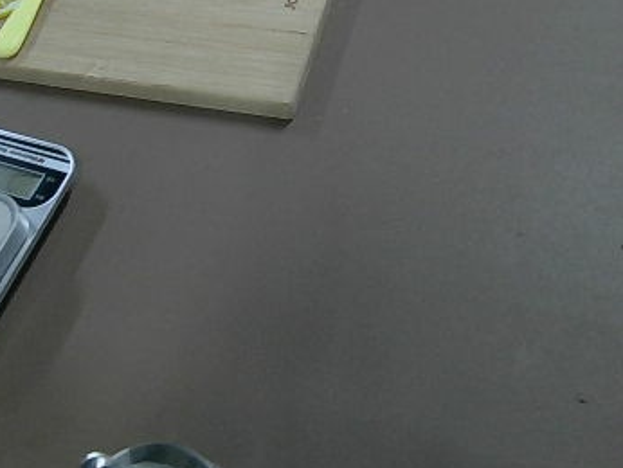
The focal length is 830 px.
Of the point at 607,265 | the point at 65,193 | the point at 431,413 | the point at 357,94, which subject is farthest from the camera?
the point at 357,94

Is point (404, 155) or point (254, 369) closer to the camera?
point (254, 369)

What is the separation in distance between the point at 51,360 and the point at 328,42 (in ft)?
0.94

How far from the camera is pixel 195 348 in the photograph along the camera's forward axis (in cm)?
47.1

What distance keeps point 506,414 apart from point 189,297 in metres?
0.18

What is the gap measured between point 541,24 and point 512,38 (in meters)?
0.02

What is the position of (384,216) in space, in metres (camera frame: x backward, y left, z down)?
(-0.507, -0.043, -0.010)

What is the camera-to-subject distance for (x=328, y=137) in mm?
541

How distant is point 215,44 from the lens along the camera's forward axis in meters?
0.57

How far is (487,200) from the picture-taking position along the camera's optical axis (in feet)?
1.67

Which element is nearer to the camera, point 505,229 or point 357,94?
point 505,229

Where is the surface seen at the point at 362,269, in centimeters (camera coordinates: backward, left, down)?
(-49.0, -2.9, 2.0)

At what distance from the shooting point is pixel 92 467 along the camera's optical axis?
0.755 feet

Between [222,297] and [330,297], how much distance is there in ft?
0.20

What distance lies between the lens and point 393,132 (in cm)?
53.9

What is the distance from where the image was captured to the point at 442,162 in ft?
1.72

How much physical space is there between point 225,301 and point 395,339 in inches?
3.86

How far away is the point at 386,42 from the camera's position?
1.901ft

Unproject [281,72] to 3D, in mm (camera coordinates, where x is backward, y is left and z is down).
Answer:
(-552, 20, -108)

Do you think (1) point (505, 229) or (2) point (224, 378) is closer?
(2) point (224, 378)

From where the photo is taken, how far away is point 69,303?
491 mm

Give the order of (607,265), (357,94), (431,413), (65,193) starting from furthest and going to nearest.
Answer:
(357,94), (65,193), (607,265), (431,413)

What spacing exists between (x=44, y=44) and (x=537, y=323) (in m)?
0.38
